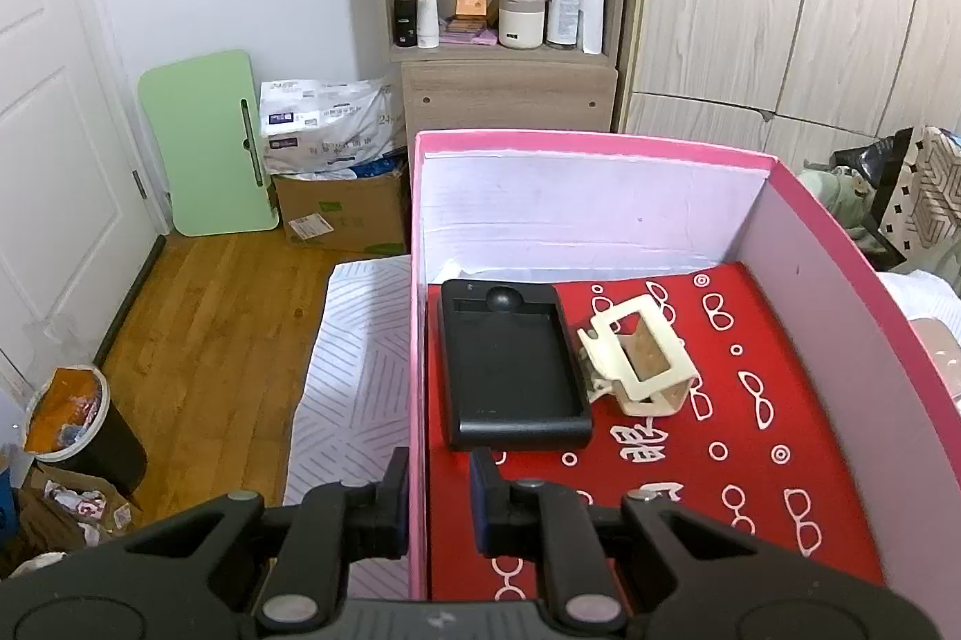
So to get the pink box located at x=811, y=245 to the bin located at x=78, y=424, are we moving it closer to the camera or farther from the camera?
farther
The bin located at x=78, y=424 is the destination. Which way should the black rectangular case located at x=510, y=369 be pushed: left or right?
left
Looking at this image, is the black rectangular case located at x=510, y=369 narrow enough for a gripper whose fingers open to 0.1 m? Reply YES or NO.
YES
The bin located at x=78, y=424: which way does the pink box located at x=811, y=245 have to move to get there, right or left?
left
Looking from the pink box located at x=811, y=245 in the image, is the bin located at x=78, y=424 up or down?
down
As seen in the frame, should the black rectangular case located at x=510, y=369 be carried up or down to reach the pink box located at x=811, y=245?
up
